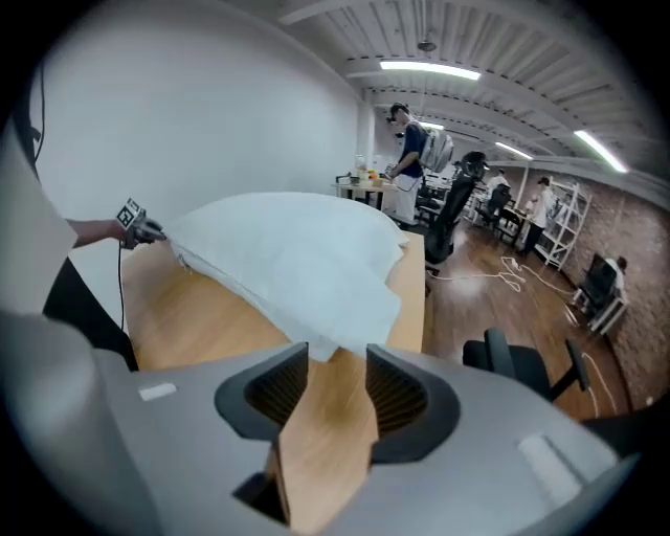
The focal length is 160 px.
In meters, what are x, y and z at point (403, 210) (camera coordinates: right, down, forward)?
(0.784, -0.673, 1.715)

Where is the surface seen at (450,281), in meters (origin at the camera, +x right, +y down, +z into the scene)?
(1.280, 0.144, 1.551)

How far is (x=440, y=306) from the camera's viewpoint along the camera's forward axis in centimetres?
127.4

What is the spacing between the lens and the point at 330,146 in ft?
7.709

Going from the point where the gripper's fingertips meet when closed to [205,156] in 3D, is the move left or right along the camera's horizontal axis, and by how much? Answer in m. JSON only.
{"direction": "left", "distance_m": 0.999}

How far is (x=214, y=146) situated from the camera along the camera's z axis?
873mm

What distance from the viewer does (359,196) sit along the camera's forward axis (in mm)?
4106

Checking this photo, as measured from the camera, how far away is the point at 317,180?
2.367 metres

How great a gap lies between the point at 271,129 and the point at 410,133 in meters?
1.438

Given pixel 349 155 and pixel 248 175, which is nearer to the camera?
pixel 248 175

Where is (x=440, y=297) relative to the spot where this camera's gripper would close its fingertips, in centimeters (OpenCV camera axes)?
(100.3, 23.2, 124.6)

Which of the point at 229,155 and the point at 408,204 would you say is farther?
the point at 408,204

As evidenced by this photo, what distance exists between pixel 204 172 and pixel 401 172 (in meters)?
1.862

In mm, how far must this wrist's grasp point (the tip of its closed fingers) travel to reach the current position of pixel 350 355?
157

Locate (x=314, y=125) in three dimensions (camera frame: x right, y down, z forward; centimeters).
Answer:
(-32.0, -207.9, 182.0)

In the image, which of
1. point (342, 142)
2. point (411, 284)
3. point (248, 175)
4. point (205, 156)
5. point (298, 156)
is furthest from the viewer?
point (342, 142)

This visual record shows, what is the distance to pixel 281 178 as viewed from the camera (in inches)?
66.21

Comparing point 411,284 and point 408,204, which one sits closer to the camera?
point 411,284

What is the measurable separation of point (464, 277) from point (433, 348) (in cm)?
113.0

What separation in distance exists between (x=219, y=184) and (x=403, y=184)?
181.6 cm

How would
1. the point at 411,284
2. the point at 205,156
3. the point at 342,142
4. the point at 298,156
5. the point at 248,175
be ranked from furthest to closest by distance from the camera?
the point at 342,142, the point at 298,156, the point at 248,175, the point at 205,156, the point at 411,284

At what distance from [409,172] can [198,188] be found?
6.493 ft

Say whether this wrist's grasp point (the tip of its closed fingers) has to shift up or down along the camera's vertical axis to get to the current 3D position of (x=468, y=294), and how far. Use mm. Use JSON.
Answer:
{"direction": "down", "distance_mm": 227}

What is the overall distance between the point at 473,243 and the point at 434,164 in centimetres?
200.3

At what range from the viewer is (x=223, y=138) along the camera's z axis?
0.911 metres

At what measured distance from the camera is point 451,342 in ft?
3.226

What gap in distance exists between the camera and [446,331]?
1.064 m
